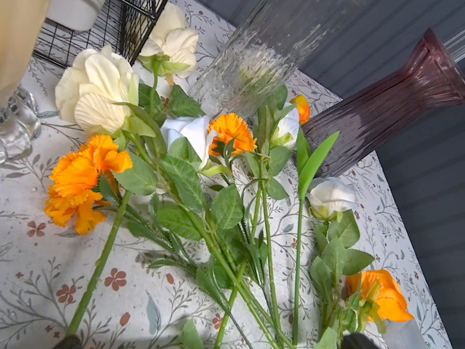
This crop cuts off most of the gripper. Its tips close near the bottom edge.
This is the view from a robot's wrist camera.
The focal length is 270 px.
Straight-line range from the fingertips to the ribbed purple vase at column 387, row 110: 37.9 cm.
